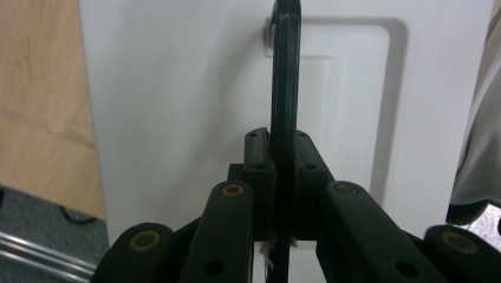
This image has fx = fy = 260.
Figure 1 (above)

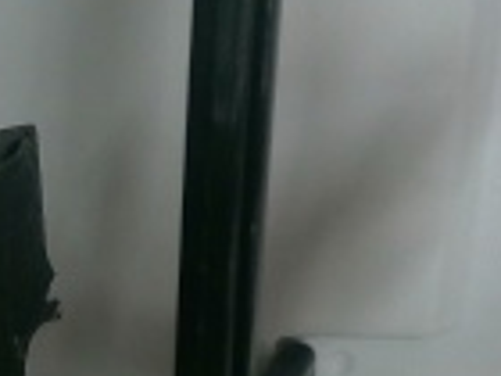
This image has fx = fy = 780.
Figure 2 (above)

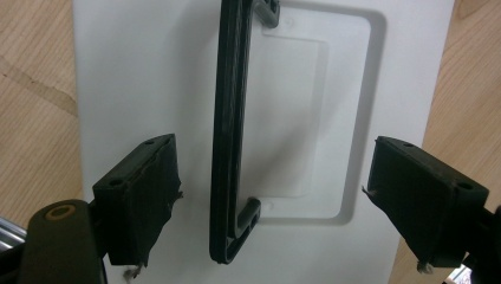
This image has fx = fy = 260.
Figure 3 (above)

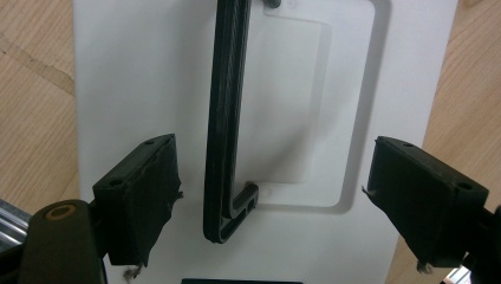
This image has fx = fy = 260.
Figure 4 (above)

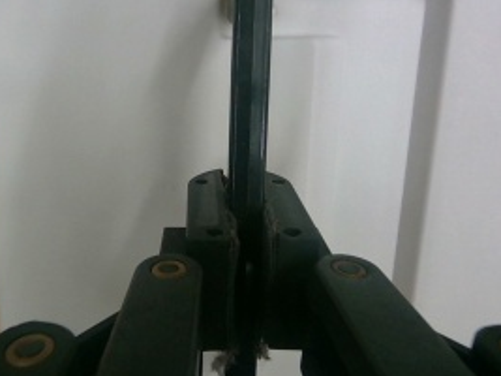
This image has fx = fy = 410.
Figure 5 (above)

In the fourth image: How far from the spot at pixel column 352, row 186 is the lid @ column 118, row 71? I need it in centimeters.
13.3
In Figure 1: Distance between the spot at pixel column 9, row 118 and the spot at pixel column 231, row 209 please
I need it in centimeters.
34.1
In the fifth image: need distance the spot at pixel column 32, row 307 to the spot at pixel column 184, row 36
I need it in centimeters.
15.1
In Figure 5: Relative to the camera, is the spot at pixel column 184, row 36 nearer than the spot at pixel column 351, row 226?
yep
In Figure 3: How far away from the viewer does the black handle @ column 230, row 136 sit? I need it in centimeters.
7.8
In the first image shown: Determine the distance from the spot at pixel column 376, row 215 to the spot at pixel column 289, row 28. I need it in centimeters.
5.8
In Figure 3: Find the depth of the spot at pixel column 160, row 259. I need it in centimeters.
14.0
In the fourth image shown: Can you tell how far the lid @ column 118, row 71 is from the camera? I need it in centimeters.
11.9
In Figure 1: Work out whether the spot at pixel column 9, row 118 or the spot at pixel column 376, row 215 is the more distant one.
spot at pixel column 9, row 118
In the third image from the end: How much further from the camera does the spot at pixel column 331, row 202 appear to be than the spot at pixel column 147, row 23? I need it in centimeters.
4.9
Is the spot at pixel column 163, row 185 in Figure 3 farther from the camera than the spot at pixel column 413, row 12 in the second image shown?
nope
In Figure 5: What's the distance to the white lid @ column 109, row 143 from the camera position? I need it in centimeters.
17.9
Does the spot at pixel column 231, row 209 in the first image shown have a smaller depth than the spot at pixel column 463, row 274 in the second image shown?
yep
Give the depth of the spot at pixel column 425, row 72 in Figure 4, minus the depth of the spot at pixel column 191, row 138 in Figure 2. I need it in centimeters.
4.5
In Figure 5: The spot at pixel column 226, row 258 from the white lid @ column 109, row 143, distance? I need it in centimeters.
12.1
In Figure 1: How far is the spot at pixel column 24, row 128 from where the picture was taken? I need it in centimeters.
28.3
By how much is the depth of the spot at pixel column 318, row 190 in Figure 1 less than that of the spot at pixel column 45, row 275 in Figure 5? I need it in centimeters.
11.1
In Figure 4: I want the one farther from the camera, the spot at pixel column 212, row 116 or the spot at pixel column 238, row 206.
spot at pixel column 238, row 206
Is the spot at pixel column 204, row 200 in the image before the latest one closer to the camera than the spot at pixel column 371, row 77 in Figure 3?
yep
